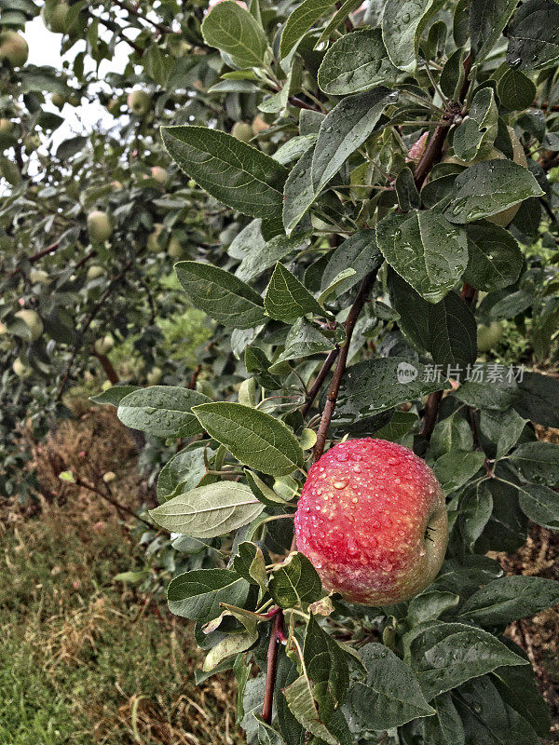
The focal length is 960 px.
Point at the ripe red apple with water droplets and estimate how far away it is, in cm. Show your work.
Location: (372, 521)
Endpoints: (351, 440), (392, 602)
Apparent span = √((392 − 351)² + (602 − 440)²) = 167 px
Actual span ≈ 7.9 cm
Depth = focal length × actual span ÷ apparent span = 960 × 7.9 ÷ 167 = 45.4 cm
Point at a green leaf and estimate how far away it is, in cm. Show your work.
Location: (228, 169)
Endpoints: (161, 128), (282, 204)
Apparent span = √((282 − 161)² + (204 − 128)²) = 143 px
Actual span ≈ 6.9 cm
Depth = focal length × actual span ÷ apparent span = 960 × 6.9 ÷ 143 = 46.3 cm
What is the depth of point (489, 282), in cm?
49.0
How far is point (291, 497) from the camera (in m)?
0.470
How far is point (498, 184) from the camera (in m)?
0.428
